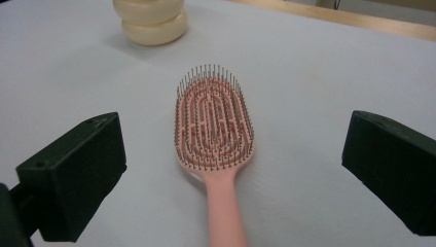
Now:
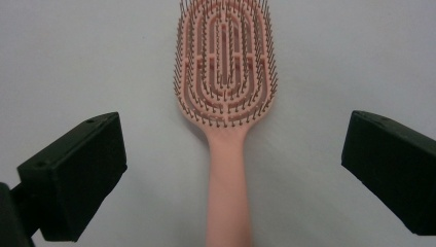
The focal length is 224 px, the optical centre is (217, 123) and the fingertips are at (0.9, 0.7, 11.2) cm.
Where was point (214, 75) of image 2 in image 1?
[205, 135]
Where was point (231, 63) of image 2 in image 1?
[218, 127]
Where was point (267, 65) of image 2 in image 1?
[246, 126]
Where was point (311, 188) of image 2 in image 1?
[299, 219]
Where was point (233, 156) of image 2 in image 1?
[227, 191]
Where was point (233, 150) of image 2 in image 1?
[226, 186]
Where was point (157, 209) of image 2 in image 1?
out of view
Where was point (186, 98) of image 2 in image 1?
[184, 153]
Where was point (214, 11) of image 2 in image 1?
[202, 94]
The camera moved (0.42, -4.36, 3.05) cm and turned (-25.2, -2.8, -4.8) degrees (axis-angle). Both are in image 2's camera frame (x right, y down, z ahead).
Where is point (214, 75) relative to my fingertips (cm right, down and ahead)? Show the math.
Same point in image 1: (205, 135)
Lens distortion: small
Corrected for the turn = (205, 135) rotated by (25.2, 2.8, 4.8) degrees = (219, 31)
Shift in y = 31 − 75 = -44 px
Pixels from centre = 31 − 123 = -92 px
Depth = (focal length × move down − pixels from centre × move ahead) / shift = (224 × (-4.36) − (-92) × 3.05) / (-44) = (-976.64 − (-280.6)) / (-44) = -696.04 / (-44) = 15.8 cm
Right of the camera = (x − centre x) × depth / focal length = (214 − 217) × 15.8 / 224 = -0.2 cm
Down from the camera = (y − centre y) × depth / focal length = (75 − 123) × 15.8 / 224 = -3.4 cm
Offset = (right, down, depth) − fingertips = (-0.2, -3.4, 15.8) − (0.9, 0.7, 11.2) = (-1.1, -4.1, 4.6) cm
If I closed now, would that point be between the fingertips? no
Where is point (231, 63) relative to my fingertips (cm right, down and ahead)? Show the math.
Same point in image 1: (218, 127)
Lens distortion: small
Corrected for the turn = (218, 127) rotated by (25.2, 2.8, 4.8) degrees = (234, 23)
Shift in y = 23 − 63 = -40 px
Pixels from centre = 23 − 123 = -100 px
Depth = (focal length × move down − pixels from centre × move ahead) / shift = (224 × (-4.36) − (-100) × 3.05) / (-40) = (-976.64 − (-305)) / (-40) = -671.64 / (-40) = 16.8 cm
Right of the camera = (x − centre x) × depth / focal length = (231 − 217) × 16.8 / 224 = 1.1 cm
Down from the camera = (y − centre y) × depth / focal length = (63 − 123) × 16.8 / 224 = -4.5 cm
Offset = (right, down, depth) − fingertips = (1.1, -4.5, 16.8) − (0.9, 0.7, 11.2) = (0.2, -5.2, 5.6) cm
If I closed now, would that point be between the fingertips? no
